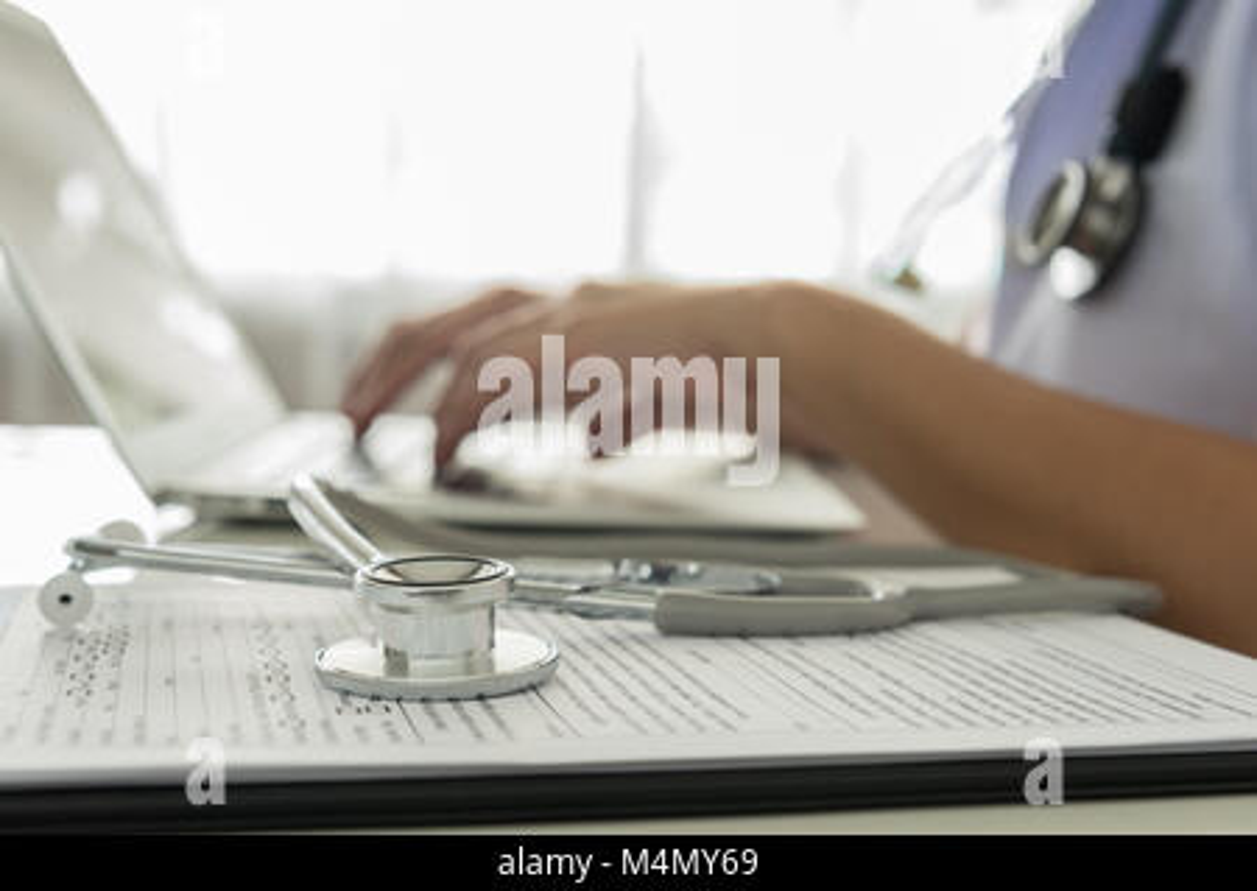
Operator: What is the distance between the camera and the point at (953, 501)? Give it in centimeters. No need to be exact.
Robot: About 62 centimeters.
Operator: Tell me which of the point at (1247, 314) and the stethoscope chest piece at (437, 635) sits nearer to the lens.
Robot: The stethoscope chest piece at (437, 635) is closest.
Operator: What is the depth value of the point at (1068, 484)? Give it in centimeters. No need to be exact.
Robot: It's about 58 centimeters away.
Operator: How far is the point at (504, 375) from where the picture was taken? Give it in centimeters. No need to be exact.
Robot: Approximately 65 centimeters.
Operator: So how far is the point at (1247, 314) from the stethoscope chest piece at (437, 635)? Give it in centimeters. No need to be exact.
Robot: The distance is about 30 centimeters.
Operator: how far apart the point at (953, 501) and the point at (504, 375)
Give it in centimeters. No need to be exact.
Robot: I'd say 14 centimeters.
